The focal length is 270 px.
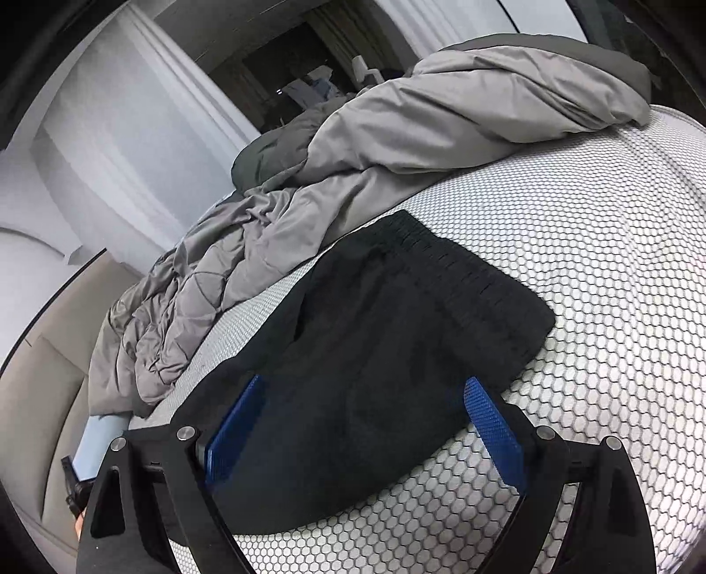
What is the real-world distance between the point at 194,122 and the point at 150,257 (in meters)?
1.114

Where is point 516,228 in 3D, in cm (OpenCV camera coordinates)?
(15.8, -7.4, 24.0)

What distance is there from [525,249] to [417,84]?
0.337 m

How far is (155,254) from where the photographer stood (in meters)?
1.665

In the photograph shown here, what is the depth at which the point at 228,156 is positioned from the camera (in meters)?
1.377

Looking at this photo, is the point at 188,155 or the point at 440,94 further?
the point at 188,155

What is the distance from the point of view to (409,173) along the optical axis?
43.1 cm

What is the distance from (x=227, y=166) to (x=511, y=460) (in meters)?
1.860

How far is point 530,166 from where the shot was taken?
289 millimetres

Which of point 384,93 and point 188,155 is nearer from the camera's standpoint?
point 384,93

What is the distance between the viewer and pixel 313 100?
9.604ft

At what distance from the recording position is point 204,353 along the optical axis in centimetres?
56.8

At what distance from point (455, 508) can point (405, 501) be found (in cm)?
3.7

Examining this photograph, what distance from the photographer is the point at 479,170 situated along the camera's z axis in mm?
363

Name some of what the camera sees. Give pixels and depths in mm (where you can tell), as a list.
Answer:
- mattress (595, 309): 139 mm
- pants (396, 331)

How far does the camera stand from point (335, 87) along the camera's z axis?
9.802 feet

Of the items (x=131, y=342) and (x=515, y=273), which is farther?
(x=131, y=342)

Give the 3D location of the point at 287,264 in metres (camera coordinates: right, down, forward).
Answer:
(-0.151, -0.074, 0.542)
